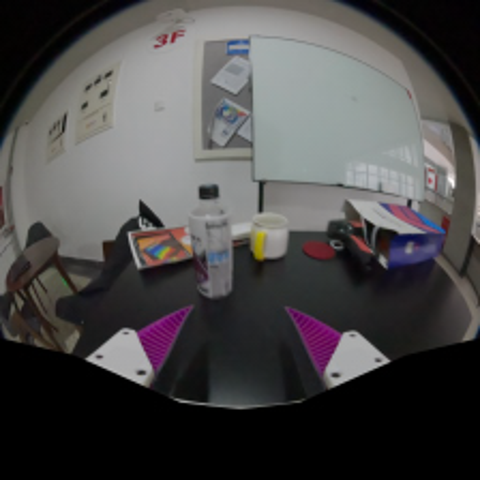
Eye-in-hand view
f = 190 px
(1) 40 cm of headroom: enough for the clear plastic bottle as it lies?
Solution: yes
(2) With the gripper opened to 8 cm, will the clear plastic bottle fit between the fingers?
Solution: yes
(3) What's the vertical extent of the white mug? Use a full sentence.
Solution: The white mug rises 8.1 cm from the table.
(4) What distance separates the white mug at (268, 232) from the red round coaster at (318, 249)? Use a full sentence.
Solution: The Euclidean distance from the white mug at (268, 232) to the red round coaster at (318, 249) measures 16.3 cm.
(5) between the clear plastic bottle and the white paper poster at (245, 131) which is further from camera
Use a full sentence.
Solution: Ranking the clear plastic bottle and the white paper poster at (245, 131) by depth, the farther comes out as the white paper poster.
